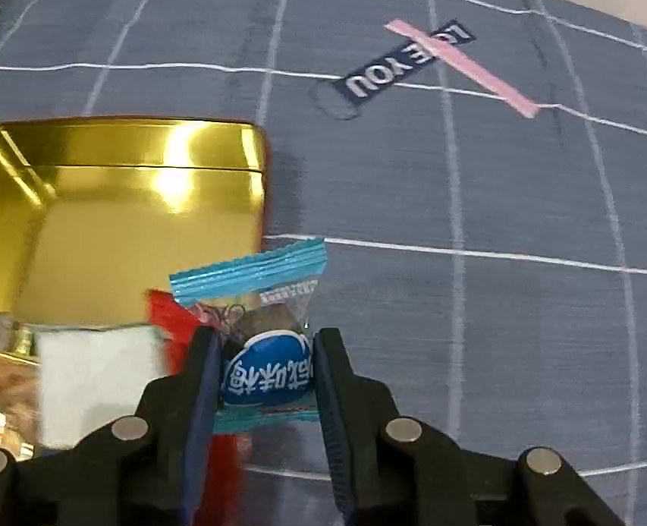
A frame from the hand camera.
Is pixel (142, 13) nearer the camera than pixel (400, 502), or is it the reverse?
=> pixel (400, 502)
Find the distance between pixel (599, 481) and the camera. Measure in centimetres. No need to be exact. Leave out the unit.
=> 21
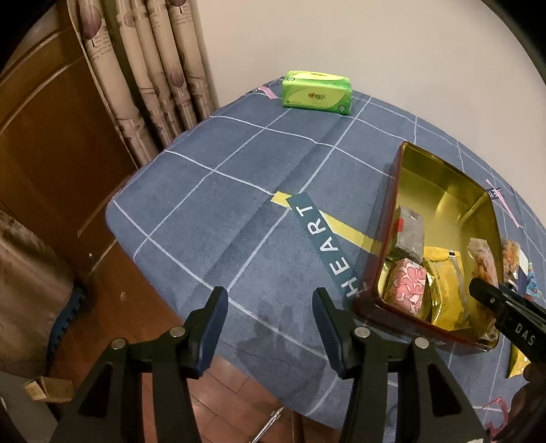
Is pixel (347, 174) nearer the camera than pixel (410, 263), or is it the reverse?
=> pixel (410, 263)
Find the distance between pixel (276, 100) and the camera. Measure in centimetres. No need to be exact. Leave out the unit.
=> 38
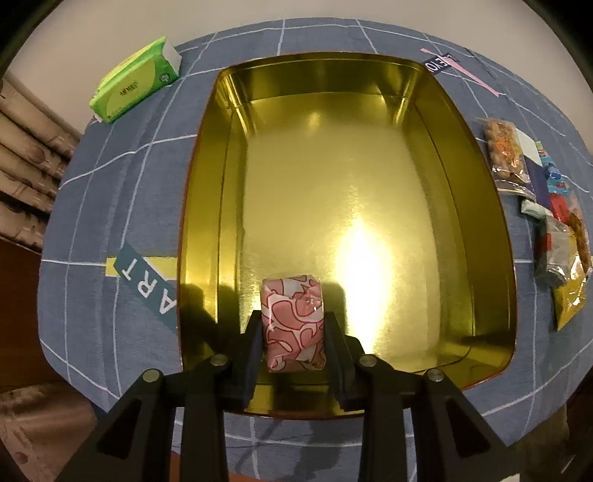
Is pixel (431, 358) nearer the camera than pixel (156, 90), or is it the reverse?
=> pixel (431, 358)
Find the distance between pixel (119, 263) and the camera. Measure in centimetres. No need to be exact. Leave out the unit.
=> 16
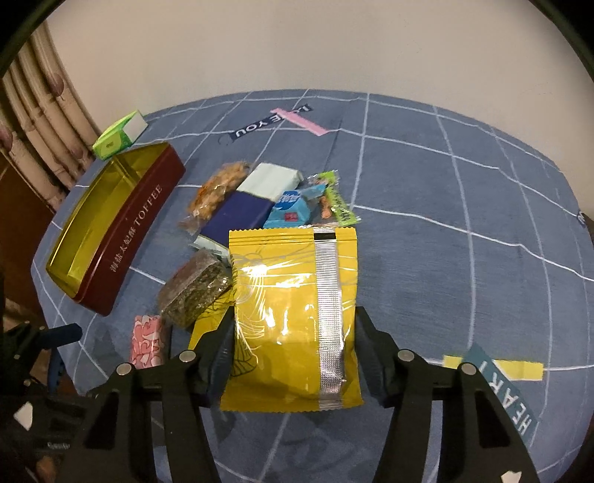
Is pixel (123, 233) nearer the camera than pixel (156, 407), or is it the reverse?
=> pixel (156, 407)
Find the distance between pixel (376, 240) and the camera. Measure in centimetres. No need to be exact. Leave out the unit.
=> 19
